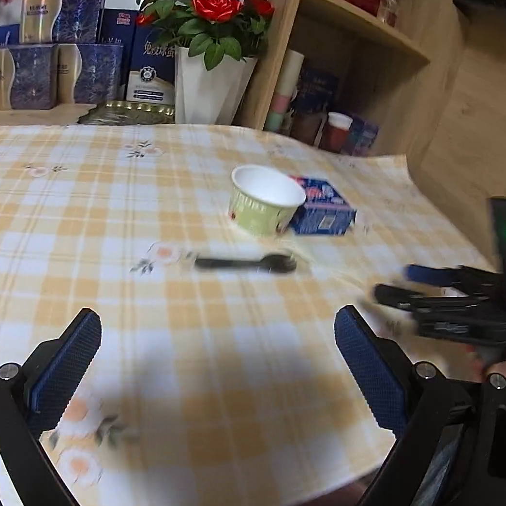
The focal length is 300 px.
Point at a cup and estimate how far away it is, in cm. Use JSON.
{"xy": [264, 202], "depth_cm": 29.7}
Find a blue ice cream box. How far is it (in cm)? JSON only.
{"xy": [326, 214], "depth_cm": 34.5}
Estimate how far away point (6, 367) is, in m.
0.061
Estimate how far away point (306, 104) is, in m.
0.853
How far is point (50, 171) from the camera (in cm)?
34.7
